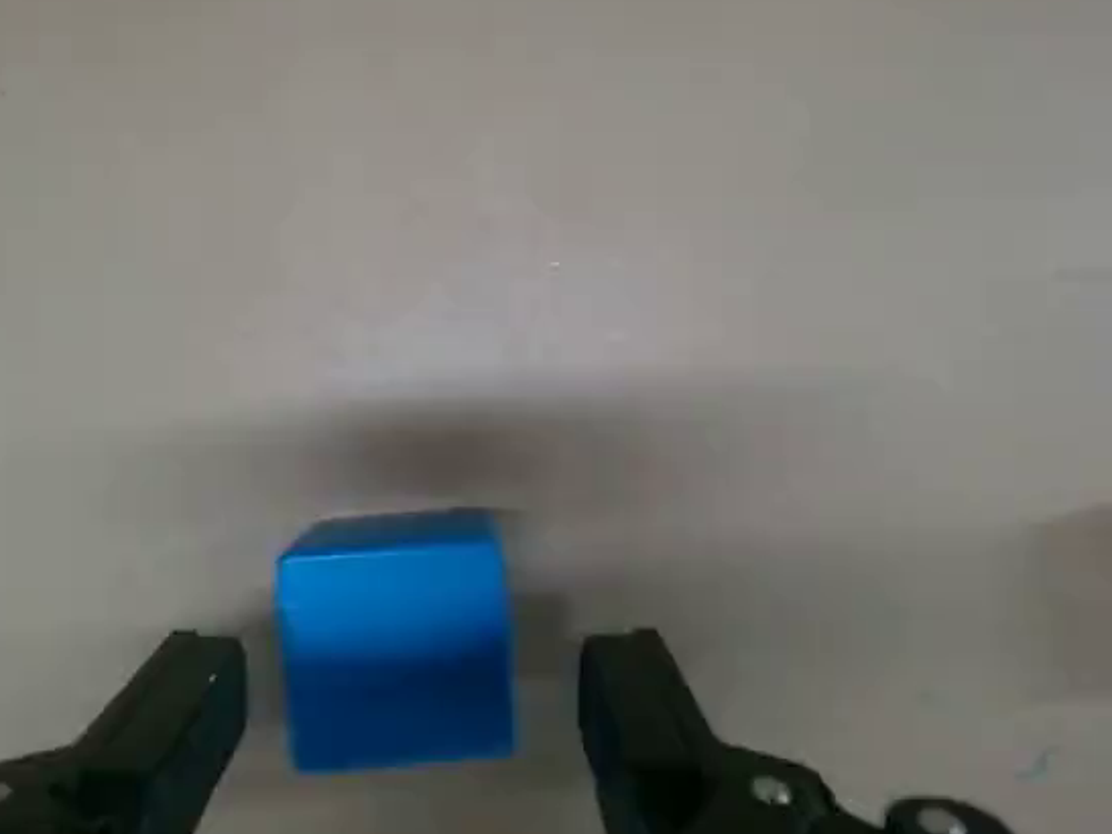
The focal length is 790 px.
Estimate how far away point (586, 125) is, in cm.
21.6
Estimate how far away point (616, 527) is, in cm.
21.6
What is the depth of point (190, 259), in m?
0.21
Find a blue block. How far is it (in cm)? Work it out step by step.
Location: (391, 601)
Edges: (282, 650), (511, 629)
Span in the image = sqrt((511 - 282)^2 + (650 - 629)^2) = 230 px
Actual span: about 4.9 cm
Distance from the camera = focal length * actual span / span in the image = 790 * 4.9 / 230 = 16.8 cm
